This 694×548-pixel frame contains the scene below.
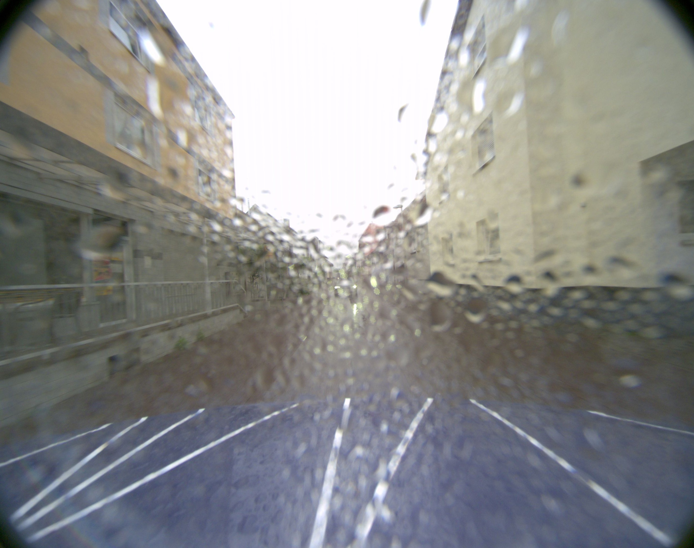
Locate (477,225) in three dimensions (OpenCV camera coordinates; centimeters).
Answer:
(406, -160, 767)

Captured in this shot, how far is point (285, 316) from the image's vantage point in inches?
399

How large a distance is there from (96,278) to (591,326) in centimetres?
1093

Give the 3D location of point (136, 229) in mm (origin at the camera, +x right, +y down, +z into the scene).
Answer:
(-5328, -1176, 6132)

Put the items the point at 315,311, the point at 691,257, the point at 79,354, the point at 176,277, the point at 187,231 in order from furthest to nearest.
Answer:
the point at 315,311
the point at 187,231
the point at 176,277
the point at 691,257
the point at 79,354

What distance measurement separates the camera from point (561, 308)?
5441 millimetres

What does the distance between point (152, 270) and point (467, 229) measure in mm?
9601

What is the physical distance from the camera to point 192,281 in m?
8.39

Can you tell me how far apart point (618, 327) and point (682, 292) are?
1.06 metres

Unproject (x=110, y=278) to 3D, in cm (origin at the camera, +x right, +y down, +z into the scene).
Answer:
(-549, 5, 564)

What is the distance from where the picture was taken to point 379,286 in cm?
2885

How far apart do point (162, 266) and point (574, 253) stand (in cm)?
1049

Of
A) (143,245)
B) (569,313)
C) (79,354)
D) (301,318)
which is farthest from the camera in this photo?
(301,318)

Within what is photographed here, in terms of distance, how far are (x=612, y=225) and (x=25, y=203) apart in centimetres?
1054

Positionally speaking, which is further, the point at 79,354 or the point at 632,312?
the point at 632,312

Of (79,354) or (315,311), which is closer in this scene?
(79,354)

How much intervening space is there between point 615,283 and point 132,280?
1064cm

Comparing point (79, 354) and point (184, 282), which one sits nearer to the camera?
point (79, 354)

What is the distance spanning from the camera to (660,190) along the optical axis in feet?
13.9

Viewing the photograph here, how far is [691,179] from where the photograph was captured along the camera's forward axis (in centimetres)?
424

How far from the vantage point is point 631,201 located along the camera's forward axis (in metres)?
4.42

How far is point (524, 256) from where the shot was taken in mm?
5632

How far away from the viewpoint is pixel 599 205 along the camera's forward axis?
16.4 ft
